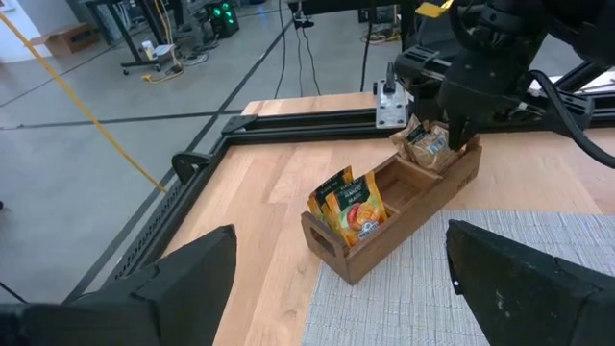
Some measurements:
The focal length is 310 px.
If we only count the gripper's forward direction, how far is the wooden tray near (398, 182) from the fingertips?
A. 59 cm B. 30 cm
B. 30 cm

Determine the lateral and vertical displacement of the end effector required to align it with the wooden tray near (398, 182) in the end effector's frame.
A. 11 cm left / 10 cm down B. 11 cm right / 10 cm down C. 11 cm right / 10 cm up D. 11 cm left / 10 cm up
B. 11 cm right / 10 cm down

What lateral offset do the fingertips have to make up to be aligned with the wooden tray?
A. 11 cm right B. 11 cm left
A. 11 cm right

